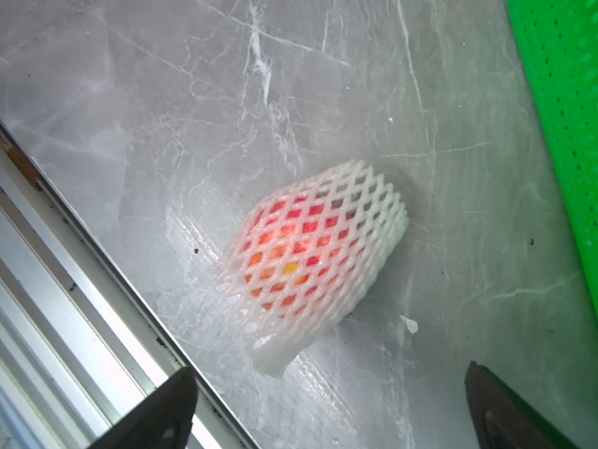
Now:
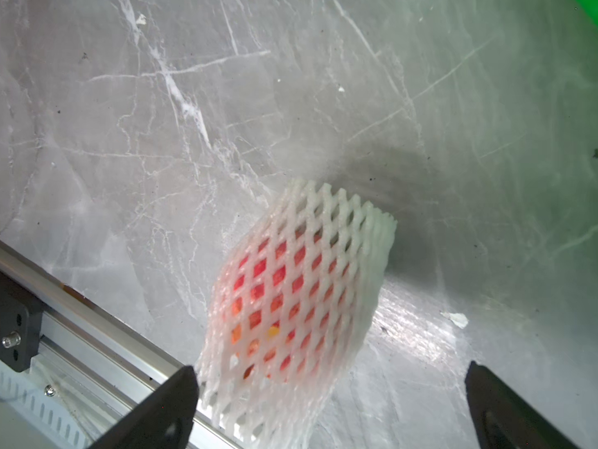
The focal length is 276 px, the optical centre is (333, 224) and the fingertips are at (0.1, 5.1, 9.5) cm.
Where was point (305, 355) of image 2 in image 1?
[307, 302]
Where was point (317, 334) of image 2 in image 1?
[321, 289]
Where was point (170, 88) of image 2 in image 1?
[252, 42]
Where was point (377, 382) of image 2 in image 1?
[326, 360]
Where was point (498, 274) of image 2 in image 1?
[450, 300]
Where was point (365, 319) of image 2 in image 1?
[355, 296]
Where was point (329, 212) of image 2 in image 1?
[379, 194]
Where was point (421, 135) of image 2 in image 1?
[433, 179]
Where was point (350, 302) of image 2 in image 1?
[354, 277]
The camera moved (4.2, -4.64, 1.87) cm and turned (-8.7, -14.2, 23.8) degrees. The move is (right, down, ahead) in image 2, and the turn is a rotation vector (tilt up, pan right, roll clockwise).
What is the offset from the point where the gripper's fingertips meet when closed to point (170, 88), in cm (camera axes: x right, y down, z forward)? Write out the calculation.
In image 1: (252, 42)
Lens distortion: small, but non-square pixels can throw off triangulation
Depth by eye ≈ 17.4 cm
Right of the camera ≈ -10.3 cm
Down from the camera ≈ -8.0 cm
From the fingertips = (right, down, depth) - fingertips = (-10.3, -8.0, 17.4) - (0.1, 5.1, 9.5) = (-10.4, -13.1, 7.9) cm
Between the fingers? no
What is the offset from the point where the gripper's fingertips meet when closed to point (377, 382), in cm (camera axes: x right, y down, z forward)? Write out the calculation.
In image 1: (326, 360)
Lens distortion: small
With the camera's turn undone = (326, 360) rotated by (8.7, 14.2, -23.8) degrees = (439, 295)
Disparity in y = 295 - 382 = -87 px
Pixels from centre = 295 - 224 = 71 px
Depth = (focal length · move down - pixels from centre · move ahead) / disparity = (276 · (-4.64) - 71 · 1.87) / (-87) = (-1280.64 - 132.77) / (-87) = -1413.41 / (-87) = 16.2 cm
Right of the camera ≈ 2.6 cm
Down from the camera ≈ 8.7 cm
From the fingertips = (right, down, depth) - fingertips = (2.6, 8.7, 16.2) - (0.1, 5.1, 9.5) = (2.5, 3.6, 6.7) cm
Between the fingers? no
